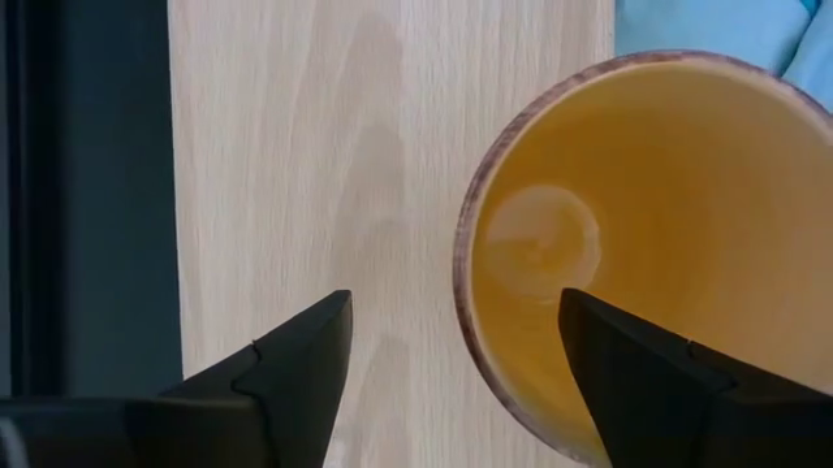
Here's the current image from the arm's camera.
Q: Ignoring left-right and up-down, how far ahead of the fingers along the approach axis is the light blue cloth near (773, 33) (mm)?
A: 119 millimeters from the fingertips.
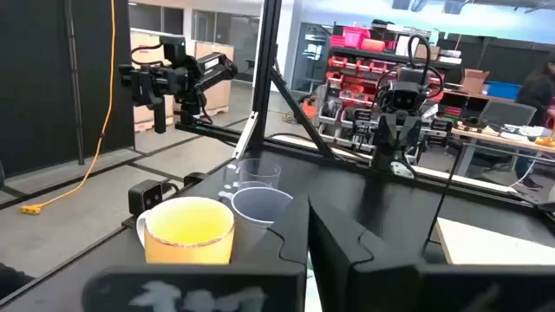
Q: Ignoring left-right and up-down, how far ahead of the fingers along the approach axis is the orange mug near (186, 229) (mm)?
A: 166 millimeters from the fingertips.
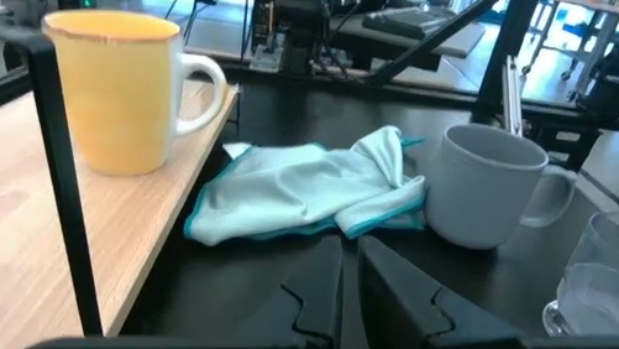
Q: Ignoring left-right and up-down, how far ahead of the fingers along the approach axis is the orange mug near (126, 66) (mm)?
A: 167 millimeters from the fingertips.
